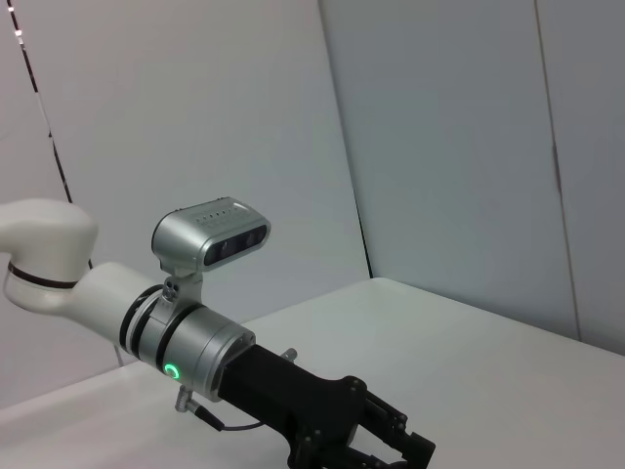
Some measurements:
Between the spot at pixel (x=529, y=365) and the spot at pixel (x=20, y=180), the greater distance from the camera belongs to the spot at pixel (x=20, y=180).
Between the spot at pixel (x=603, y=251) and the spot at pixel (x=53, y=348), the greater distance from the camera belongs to the spot at pixel (x=53, y=348).
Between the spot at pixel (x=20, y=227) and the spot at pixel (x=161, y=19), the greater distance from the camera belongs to the spot at pixel (x=161, y=19).
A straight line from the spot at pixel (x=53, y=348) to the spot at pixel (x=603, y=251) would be 663 millimeters long.
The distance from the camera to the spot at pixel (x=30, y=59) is 731 millimeters.
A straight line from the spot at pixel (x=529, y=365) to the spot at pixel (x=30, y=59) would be 674 millimeters long.
